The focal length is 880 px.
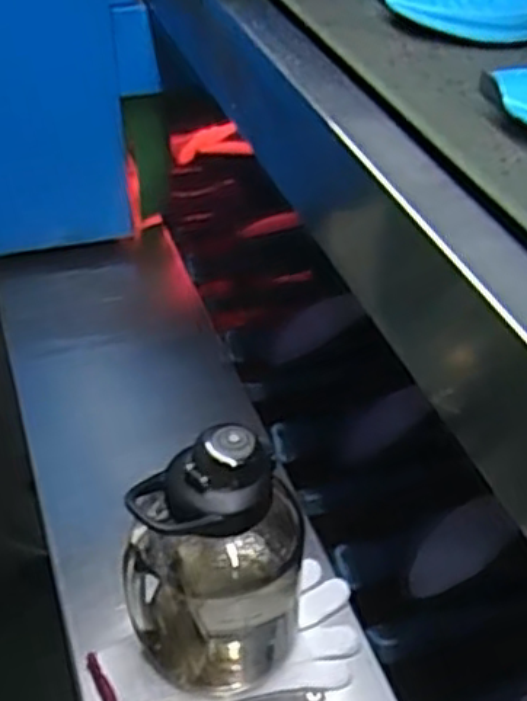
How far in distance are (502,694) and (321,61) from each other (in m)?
0.53

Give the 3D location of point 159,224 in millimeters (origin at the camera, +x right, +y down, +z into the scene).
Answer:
(-137, -166, 1193)

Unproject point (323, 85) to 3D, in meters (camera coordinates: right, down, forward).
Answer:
(0.043, -0.185, 0.626)

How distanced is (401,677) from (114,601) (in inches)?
10.21

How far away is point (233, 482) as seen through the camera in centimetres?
60.7

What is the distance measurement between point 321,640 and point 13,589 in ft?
3.12

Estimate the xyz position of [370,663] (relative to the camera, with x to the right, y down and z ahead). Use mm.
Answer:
(89, 260, 713)

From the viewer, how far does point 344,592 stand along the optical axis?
2.497 ft

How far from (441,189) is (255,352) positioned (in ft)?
1.94

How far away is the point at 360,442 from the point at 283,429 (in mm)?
88

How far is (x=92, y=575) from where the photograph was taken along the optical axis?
78.9 cm

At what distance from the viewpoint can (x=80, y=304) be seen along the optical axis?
3.471ft

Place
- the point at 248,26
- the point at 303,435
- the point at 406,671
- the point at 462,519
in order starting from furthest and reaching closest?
the point at 303,435 → the point at 462,519 → the point at 406,671 → the point at 248,26

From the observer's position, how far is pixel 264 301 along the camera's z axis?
122.6 cm

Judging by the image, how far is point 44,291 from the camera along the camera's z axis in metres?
1.06

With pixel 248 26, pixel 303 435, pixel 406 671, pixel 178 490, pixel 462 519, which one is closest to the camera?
pixel 178 490

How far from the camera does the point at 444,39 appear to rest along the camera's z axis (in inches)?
27.64

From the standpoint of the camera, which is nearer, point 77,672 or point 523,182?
point 523,182

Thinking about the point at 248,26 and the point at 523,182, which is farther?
the point at 248,26

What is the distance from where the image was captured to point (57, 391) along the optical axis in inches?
38.01

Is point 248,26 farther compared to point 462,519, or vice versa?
point 462,519

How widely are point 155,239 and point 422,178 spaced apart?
0.73m

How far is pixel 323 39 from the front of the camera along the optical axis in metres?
0.69
